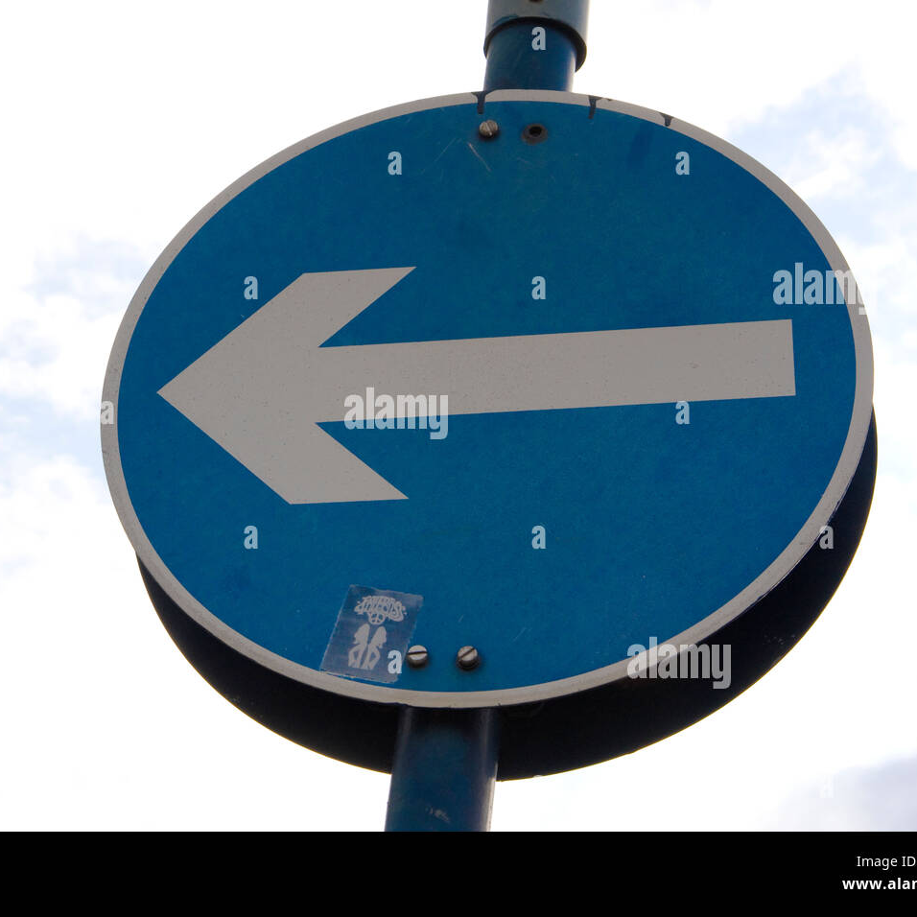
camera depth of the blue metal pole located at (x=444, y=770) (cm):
151
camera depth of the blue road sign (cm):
166
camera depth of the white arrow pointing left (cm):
168
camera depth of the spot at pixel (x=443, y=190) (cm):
179
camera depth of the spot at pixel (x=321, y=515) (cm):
163
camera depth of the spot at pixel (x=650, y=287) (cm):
169
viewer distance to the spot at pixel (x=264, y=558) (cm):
163
